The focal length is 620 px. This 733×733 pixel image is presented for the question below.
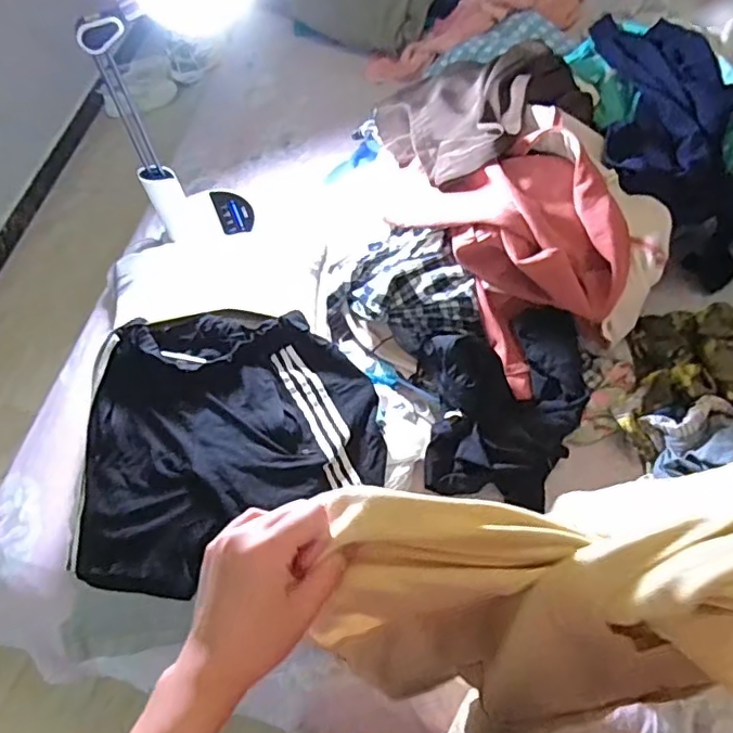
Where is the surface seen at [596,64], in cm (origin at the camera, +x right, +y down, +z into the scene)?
(38.6, -50.6, 103.7)

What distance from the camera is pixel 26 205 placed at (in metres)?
1.81

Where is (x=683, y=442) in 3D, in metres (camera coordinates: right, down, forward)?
(0.464, 0.112, 0.910)

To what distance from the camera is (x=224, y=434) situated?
882mm

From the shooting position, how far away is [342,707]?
92.0 cm

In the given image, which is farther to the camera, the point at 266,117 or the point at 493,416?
the point at 266,117

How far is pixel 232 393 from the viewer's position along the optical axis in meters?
0.91

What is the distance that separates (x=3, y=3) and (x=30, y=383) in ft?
3.29

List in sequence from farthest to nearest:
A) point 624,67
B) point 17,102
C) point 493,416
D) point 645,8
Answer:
point 17,102
point 645,8
point 624,67
point 493,416

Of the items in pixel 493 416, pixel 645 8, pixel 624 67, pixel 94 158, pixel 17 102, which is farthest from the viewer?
pixel 94 158

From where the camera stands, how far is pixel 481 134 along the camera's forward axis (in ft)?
3.09

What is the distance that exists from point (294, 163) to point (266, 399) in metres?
0.62

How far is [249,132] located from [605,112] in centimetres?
75.4

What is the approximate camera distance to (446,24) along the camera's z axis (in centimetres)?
139.6

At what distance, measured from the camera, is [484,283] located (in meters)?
0.98

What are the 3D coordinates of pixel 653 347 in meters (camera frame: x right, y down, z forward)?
(0.475, -0.031, 1.030)

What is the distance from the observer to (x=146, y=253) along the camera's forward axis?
1150 millimetres

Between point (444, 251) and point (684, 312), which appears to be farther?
point (684, 312)

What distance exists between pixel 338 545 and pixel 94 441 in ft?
2.14

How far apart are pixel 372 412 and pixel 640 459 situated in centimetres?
43.2

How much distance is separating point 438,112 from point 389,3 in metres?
0.53

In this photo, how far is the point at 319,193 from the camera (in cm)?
120.1

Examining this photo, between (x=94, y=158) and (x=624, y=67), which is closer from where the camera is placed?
(x=624, y=67)
